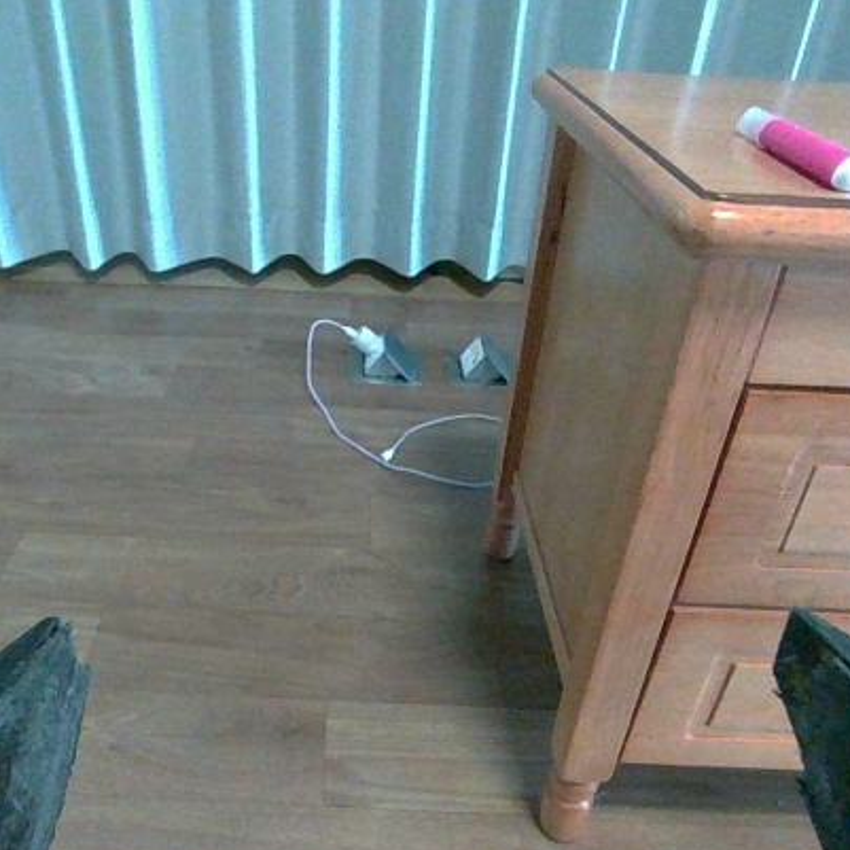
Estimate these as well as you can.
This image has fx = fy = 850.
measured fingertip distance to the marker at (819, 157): 408 millimeters.
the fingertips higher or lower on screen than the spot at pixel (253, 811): Higher.
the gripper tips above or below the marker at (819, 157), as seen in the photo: Below.
